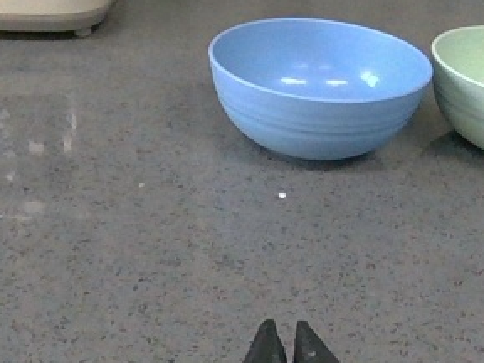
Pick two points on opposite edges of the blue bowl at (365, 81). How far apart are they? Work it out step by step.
Physical span ≈ 11.7 cm
Opposite edges: (215, 89), (424, 89)
Apparent span = 424 - 215 = 209 px
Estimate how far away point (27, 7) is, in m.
0.543
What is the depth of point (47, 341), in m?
0.276
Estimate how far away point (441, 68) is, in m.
0.406
